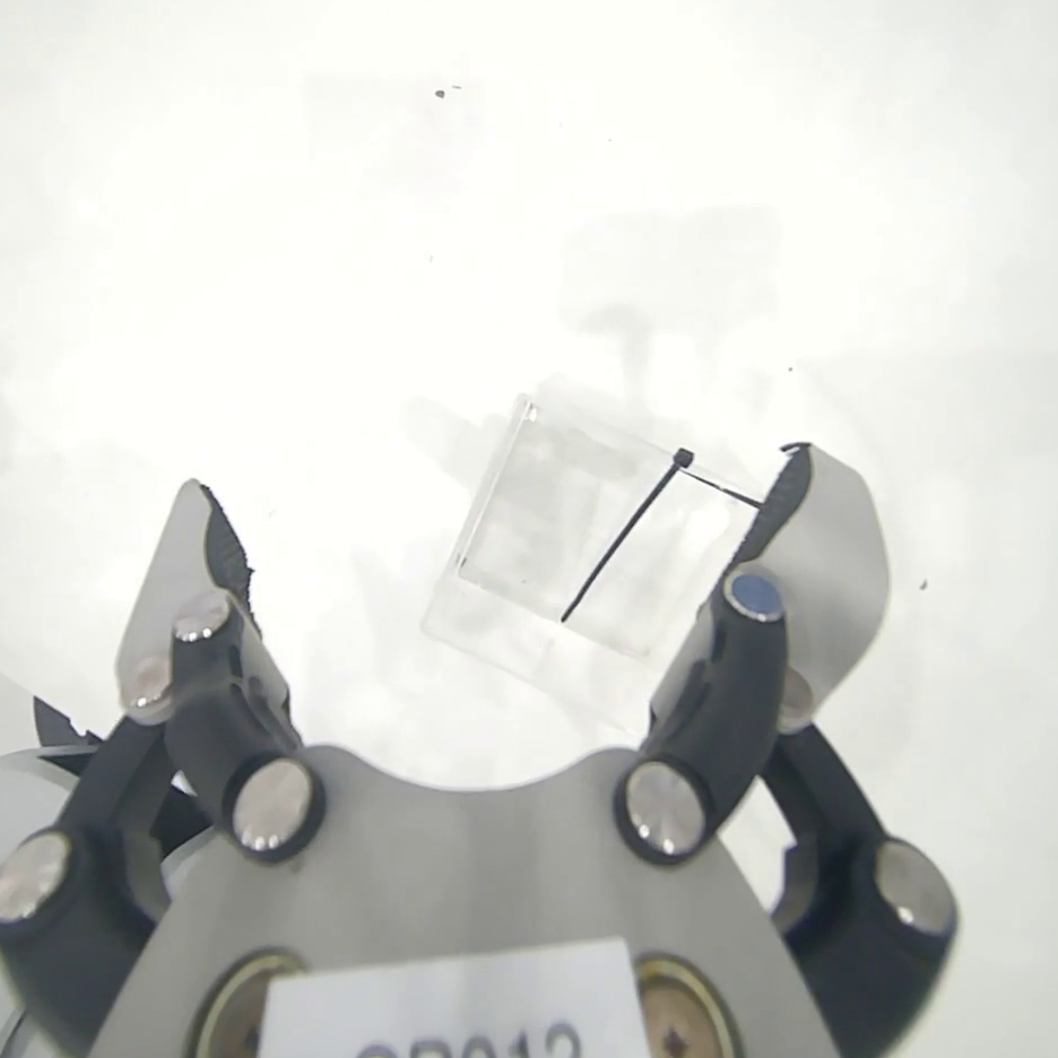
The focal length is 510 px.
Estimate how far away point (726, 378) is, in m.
0.181
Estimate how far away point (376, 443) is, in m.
0.211
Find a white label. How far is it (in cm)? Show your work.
Pixel: (555, 1013)
Edges: (266, 1009), (639, 1009)
Size in the image = 639 - 266 = 373 px
Real size ~ 3.3 cm
Depth = focal length * real size / size in the image = 510 * 3.3 / 373 = 4.5 cm
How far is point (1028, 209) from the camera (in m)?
0.153
